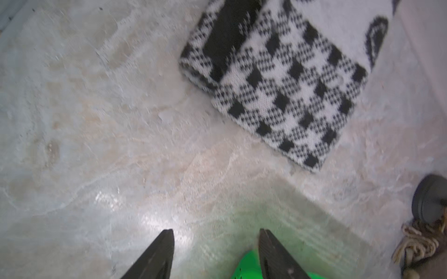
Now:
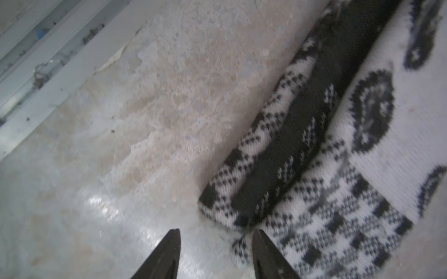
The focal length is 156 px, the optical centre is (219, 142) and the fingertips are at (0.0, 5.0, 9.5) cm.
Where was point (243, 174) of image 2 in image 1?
[209, 28]
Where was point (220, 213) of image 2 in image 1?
[196, 62]
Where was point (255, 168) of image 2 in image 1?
[218, 21]
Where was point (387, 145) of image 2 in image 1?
out of view
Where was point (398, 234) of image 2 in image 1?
[355, 81]
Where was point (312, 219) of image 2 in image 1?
[273, 63]
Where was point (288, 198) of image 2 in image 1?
[247, 36]
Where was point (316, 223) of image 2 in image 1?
[279, 68]
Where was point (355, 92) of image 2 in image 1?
out of view
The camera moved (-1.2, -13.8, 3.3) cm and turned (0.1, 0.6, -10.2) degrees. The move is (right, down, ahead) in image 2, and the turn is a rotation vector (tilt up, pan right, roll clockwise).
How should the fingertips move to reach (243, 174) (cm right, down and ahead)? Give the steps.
Same point in image 1: (209, 28)
Lens distortion: small
Without the rotation = (209, 28) rotated by (-0.1, -0.6, 10.2) degrees = (228, 28)
Disparity in y = 28 - 174 = -146 px
Pixels from centre = 28 - 142 = -114 px
Depth = (focal length * move down - pixels from centre * move ahead) / disparity = (156 * (-13.8) - (-114) * 3.3) / (-146) = (-2152.8 - (-376.2)) / (-146) = -1776.6 / (-146) = 12.2 cm
Right of the camera: about 1.9 cm
Down from the camera: about 2.3 cm
Offset = (right, down, depth) - fingertips = (1.9, 2.3, 12.2) - (0.0, 5.0, 9.5) = (1.9, -2.7, 2.7) cm
Between the fingers? no
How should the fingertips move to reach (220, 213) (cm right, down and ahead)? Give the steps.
Same point in image 1: (196, 62)
Lens distortion: small
Without the rotation = (196, 62) rotated by (-0.1, -0.6, 10.2) degrees = (209, 59)
Disparity in y = 59 - 213 = -154 px
Pixels from centre = 59 - 142 = -83 px
Depth = (focal length * move down - pixels from centre * move ahead) / disparity = (156 * (-13.8) - (-83) * 3.3) / (-154) = (-2152.8 - (-273.9)) / (-154) = -1878.9 / (-154) = 12.2 cm
Right of the camera: about 0.0 cm
Down from the camera: about 5.2 cm
Offset = (right, down, depth) - fingertips = (0.0, 5.2, 12.2) - (0.0, 5.0, 9.5) = (0.0, 0.2, 2.7) cm
Between the fingers? no
